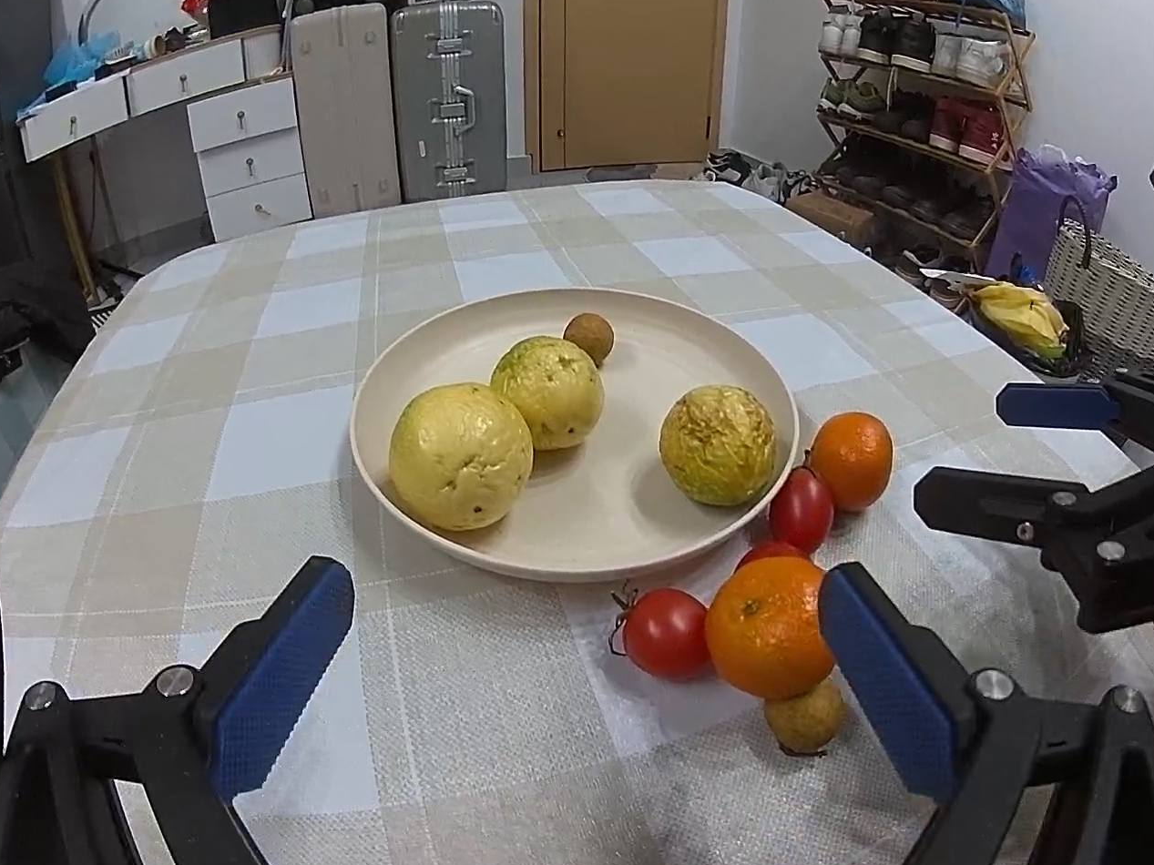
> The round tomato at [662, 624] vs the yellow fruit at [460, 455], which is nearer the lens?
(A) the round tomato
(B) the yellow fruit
A
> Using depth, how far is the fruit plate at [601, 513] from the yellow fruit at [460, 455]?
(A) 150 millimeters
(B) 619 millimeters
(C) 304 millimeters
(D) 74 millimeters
D
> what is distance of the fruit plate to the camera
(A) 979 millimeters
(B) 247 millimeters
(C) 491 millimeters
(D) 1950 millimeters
B
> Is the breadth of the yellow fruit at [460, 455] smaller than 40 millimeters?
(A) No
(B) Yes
A
